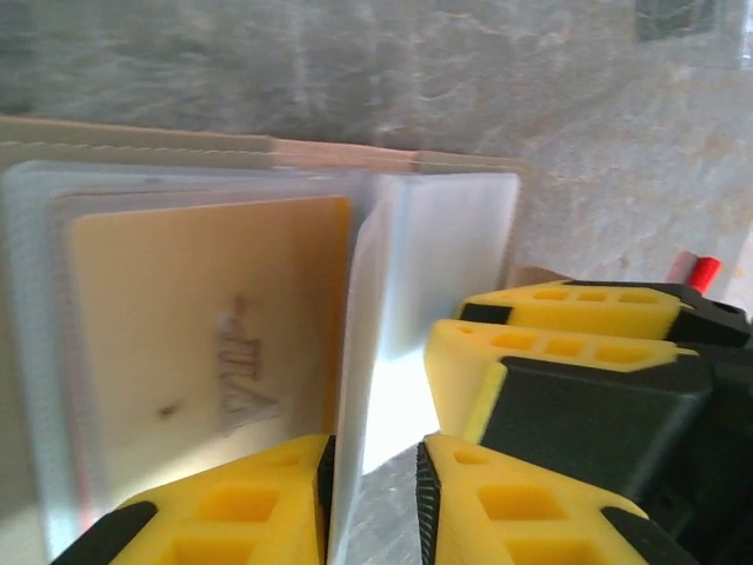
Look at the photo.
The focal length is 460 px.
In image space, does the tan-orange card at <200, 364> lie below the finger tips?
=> No.
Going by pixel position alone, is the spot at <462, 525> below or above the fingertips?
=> The spot at <462, 525> appears below the fingertips in the photo.
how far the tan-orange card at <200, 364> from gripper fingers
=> My estimate: 0.040m.
